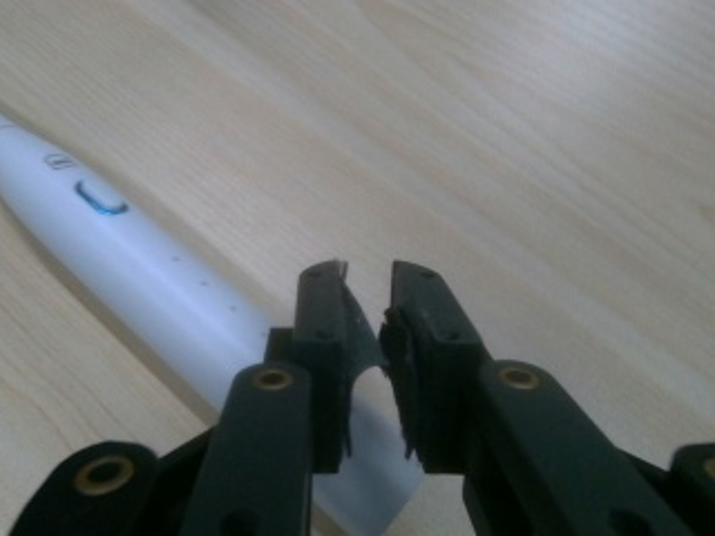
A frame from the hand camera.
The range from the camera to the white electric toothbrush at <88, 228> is 13 cm.
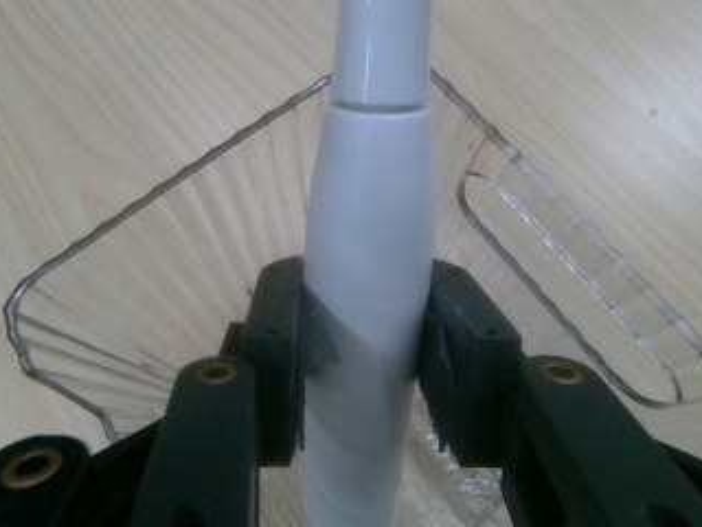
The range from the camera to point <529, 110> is 23 cm.
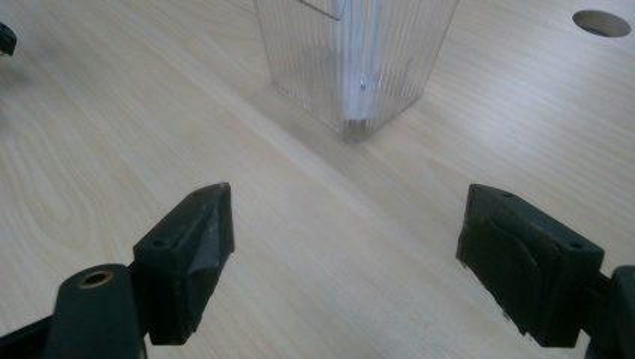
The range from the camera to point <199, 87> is 27 cm.
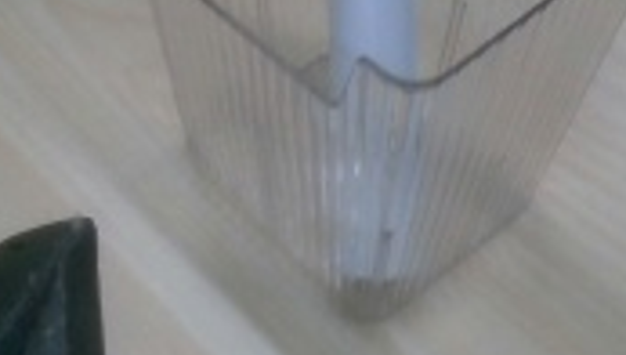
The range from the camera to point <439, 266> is 24 cm.
